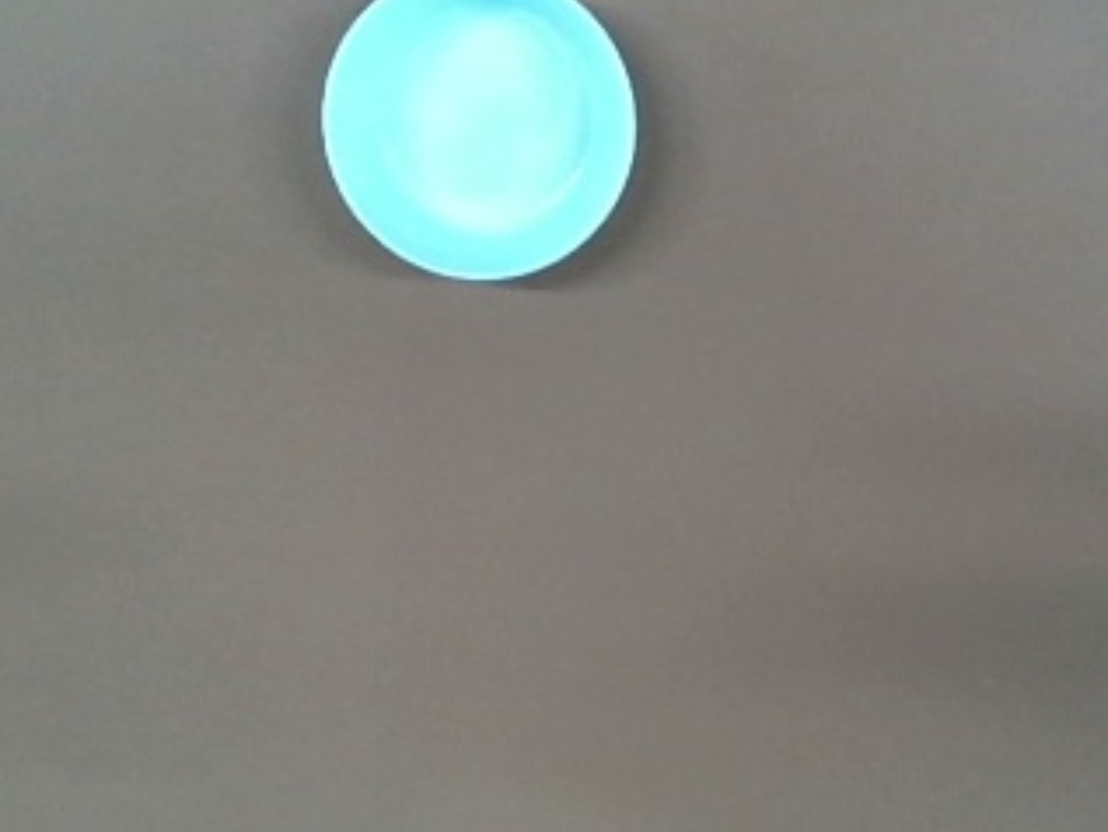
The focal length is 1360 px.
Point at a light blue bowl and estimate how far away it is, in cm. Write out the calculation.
Position in the image: (480, 117)
Opposite edges: (323, 122), (634, 122)
Apparent span = 634 - 323 = 311 px
Real span ≈ 12.1 cm
Depth = focal length * real span / apparent span = 1360 * 12.1 / 311 = 52.9 cm
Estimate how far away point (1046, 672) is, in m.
0.63
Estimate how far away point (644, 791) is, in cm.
63.8
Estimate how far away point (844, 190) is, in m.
0.58
